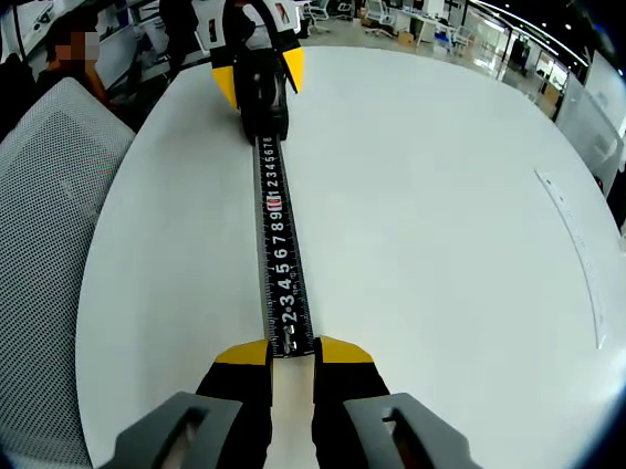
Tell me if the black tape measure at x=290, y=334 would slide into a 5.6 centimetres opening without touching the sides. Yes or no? yes
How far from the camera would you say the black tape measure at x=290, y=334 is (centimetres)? 12 centimetres
